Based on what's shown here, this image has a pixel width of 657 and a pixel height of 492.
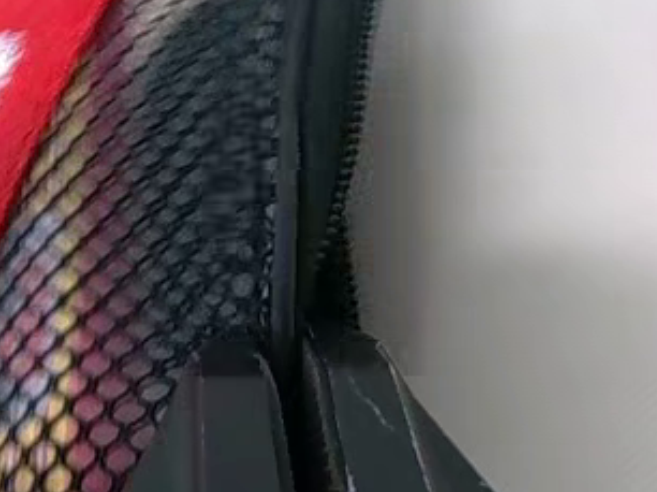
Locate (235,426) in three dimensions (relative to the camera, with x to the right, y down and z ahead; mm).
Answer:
(-8, 15, 72)

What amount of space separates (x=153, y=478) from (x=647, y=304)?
3.01 inches

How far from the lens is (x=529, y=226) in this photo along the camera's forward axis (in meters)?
0.127

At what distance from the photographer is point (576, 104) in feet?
0.436

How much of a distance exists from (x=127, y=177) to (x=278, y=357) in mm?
36

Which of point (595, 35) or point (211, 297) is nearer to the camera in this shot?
point (211, 297)

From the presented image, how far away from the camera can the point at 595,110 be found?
13.2cm

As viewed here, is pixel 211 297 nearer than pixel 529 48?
Yes

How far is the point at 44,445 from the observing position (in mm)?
99

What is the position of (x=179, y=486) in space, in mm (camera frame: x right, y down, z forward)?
(-12, 19, 66)

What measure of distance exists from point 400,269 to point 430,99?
0.095 feet

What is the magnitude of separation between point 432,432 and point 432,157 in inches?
2.66

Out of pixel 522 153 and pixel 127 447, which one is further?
pixel 522 153

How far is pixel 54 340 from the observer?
0.342 ft

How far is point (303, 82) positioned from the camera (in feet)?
0.356

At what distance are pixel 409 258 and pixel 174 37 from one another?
0.047 m

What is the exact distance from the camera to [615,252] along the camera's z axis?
12.3cm

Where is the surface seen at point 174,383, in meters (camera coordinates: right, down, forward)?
(-0.018, 0.016, 0.096)

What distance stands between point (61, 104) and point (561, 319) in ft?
0.251

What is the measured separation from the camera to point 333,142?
108 millimetres

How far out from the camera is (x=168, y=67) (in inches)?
4.61
